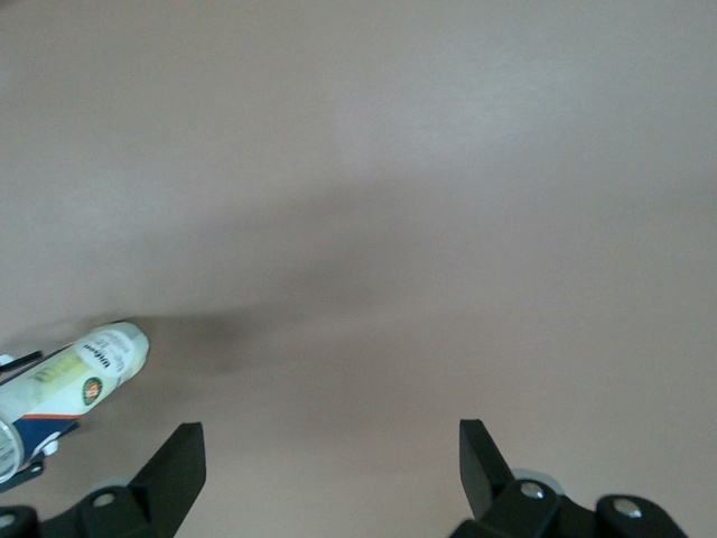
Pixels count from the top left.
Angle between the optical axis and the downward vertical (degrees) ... 16
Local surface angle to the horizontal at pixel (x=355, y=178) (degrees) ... 0
